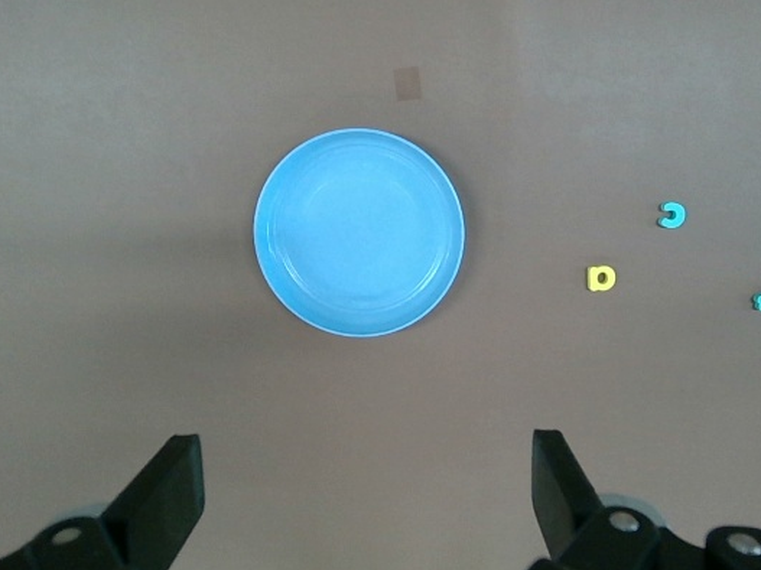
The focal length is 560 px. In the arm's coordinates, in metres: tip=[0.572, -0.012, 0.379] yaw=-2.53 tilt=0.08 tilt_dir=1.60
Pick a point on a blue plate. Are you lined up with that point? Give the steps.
Blue plate: pixel (358, 233)
Going straight down, the gripper lands at: (413, 236)
Error right in the picture ≈ -0.053 m
Error up in the picture ≈ 0.004 m
Picture right, in the arm's axes = (cos(yaw), sin(yaw)) = (cos(-2.53), sin(-2.53)) = (-0.819, -0.574)
Picture up, in the arm's axes = (-sin(yaw), cos(yaw)) = (0.574, -0.819)
Move = error right · picture right + error up · picture up = -0.053 · (-0.819, -0.574) + 0.004 · (0.574, -0.819) = (0.046, 0.027) m
Goal = tip + move = (0.572, -0.012) + (0.046, 0.027) = (0.618, 0.015) m
Length of the move = √(0.046² + 0.027²) = 0.053 m
Lined up (within 0.02 m)? 0.053 ≥ 0.02, so no
